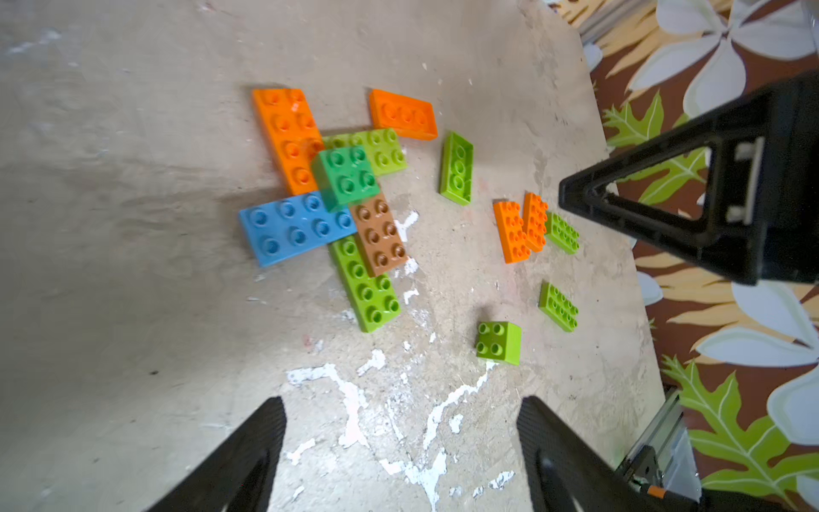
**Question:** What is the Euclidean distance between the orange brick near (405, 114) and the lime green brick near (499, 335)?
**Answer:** About 0.200 meters, straight-line.

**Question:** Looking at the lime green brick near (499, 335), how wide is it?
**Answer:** My estimate is 0.037 meters.

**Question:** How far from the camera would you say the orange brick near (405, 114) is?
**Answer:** Somewhere near 0.255 meters.

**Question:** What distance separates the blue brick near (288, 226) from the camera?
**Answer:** Roughly 0.169 meters from the viewpoint.

